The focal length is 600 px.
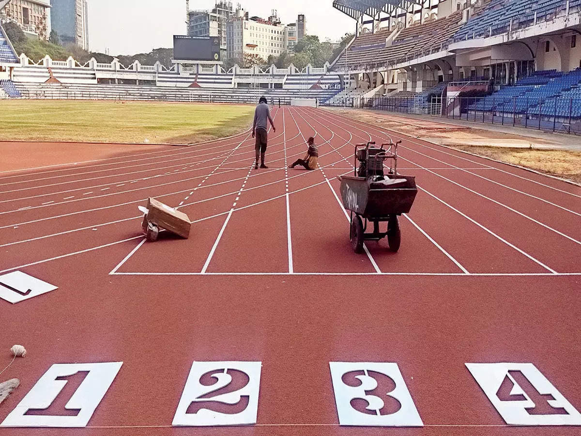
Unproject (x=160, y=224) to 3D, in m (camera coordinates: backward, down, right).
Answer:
(-8.36, 0.09, -1.82)

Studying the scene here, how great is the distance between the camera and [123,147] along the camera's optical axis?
21703 millimetres

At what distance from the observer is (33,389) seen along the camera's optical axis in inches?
166

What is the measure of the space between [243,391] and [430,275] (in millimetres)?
3410

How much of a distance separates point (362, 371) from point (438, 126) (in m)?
32.2

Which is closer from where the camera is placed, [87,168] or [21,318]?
[21,318]

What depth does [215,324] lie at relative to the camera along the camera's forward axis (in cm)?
544

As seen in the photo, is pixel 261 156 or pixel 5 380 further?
pixel 261 156

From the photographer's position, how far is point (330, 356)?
4785 millimetres

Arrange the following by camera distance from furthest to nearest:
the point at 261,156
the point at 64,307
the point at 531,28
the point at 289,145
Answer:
the point at 531,28
the point at 289,145
the point at 261,156
the point at 64,307

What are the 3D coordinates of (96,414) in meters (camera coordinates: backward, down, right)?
(-3.91, 1.29, -1.27)

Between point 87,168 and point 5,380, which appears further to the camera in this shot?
point 87,168

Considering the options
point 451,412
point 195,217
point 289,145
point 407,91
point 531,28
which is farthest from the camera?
point 407,91

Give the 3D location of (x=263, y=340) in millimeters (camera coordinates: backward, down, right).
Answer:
(-5098, 1042, -229)

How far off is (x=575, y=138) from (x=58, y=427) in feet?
82.3

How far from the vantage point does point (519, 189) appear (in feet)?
42.7

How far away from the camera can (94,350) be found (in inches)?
192

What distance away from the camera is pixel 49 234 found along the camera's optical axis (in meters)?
8.78

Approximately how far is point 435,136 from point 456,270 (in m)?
20.8

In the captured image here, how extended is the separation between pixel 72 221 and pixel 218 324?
5.25m

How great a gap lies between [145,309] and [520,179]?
1127 centimetres

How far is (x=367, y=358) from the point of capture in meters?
4.75

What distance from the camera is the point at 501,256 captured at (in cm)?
780
